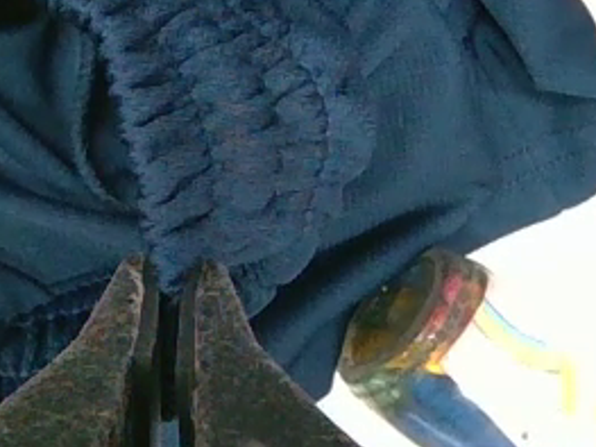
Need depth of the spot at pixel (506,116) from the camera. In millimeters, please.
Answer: 247 mm
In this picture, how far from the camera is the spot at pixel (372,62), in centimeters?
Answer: 21.0 cm
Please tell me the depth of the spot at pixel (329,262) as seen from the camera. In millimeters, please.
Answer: 243 mm
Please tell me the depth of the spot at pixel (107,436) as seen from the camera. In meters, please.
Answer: 0.082 m
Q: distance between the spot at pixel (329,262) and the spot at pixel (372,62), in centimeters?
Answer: 5.5 cm
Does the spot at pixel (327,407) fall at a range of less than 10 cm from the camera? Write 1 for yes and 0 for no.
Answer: 0
